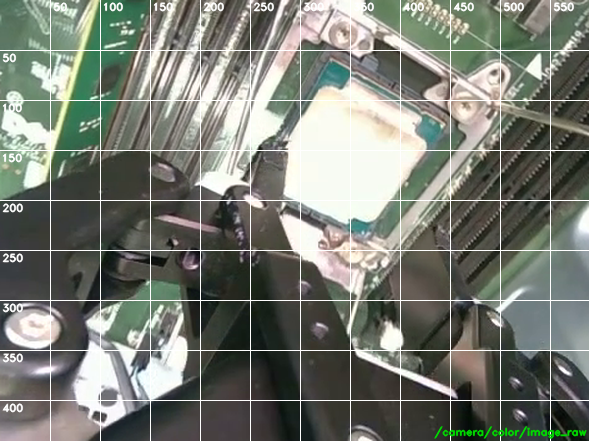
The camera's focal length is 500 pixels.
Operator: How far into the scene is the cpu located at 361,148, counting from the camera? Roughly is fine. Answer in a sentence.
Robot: The cpu located at 361,148 appears at a camera distance of 17 centimeters.
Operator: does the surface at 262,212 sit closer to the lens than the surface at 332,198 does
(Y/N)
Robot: Y
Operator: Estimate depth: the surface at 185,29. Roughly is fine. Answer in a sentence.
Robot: From the look of it, the surface at 185,29 is 16 centimeters from the camera.
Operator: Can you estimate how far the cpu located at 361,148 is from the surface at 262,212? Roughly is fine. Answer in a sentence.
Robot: Measured in 3D, the distance from the surface at 262,212 to the cpu located at 361,148 is 7 centimeters.
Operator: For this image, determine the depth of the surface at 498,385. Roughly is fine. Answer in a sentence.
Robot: The camera sees the surface at 498,385 at a depth of 9 centimeters.
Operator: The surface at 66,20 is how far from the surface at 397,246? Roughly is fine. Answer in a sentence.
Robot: The estimated distance from the surface at 66,20 to the surface at 397,246 is 14 centimeters.
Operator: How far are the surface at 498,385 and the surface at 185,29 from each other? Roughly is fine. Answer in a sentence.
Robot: The Euclidean distance from the surface at 498,385 to the surface at 185,29 measures 13 centimeters.
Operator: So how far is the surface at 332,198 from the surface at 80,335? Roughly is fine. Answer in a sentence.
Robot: As the crow flies, the surface at 332,198 to the surface at 80,335 is 13 centimeters.
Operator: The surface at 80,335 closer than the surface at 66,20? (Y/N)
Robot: Y
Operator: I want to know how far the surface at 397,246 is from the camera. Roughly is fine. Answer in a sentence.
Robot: Measured from the camera, the surface at 397,246 is 20 centimeters away.
